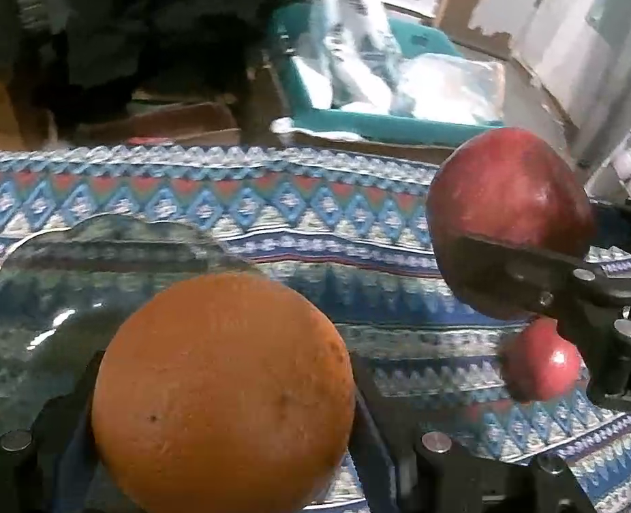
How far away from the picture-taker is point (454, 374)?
33.9 centimetres

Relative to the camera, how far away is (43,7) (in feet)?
1.217

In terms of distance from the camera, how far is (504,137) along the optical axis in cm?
13.4

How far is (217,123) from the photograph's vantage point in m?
0.696

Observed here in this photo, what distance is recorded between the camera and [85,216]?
30.6 cm

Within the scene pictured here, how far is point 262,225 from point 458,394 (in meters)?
0.220

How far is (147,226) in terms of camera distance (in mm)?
271

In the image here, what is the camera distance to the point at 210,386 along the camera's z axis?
2.80 inches

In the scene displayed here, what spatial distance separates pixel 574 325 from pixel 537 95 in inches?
76.83

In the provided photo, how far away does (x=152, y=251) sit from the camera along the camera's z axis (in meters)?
0.278

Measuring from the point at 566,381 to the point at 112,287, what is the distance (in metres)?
0.379

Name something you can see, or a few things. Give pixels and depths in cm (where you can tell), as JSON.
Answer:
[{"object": "clear glass plate", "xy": [8, 335]}, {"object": "apple", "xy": [508, 206], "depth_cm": 12.5}]

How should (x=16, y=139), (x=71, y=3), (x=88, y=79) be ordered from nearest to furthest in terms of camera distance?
(x=71, y=3), (x=88, y=79), (x=16, y=139)

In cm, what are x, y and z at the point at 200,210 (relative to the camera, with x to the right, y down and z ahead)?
(-9.6, -3.9, 34.0)

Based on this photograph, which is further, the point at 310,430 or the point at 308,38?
the point at 308,38

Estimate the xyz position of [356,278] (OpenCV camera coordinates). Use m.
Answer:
(0.033, 0.018, 0.337)

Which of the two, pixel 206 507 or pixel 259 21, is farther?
pixel 259 21

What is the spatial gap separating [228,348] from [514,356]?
33.6 centimetres
